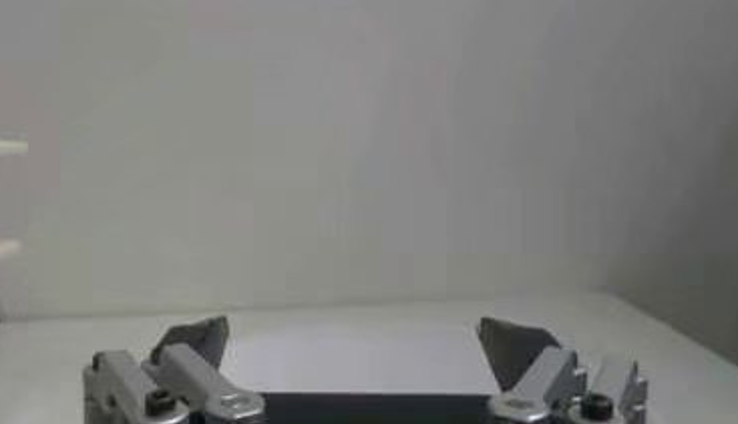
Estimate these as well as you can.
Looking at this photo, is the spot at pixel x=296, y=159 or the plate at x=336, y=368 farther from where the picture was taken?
the spot at pixel x=296, y=159

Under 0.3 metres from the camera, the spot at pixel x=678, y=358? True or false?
false

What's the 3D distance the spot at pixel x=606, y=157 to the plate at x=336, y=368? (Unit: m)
about 0.40 metres

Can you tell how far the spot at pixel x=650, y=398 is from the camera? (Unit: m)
about 0.49 metres

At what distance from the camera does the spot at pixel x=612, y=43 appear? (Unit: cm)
about 72 centimetres

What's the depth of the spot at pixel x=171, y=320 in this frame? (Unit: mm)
about 667 millimetres

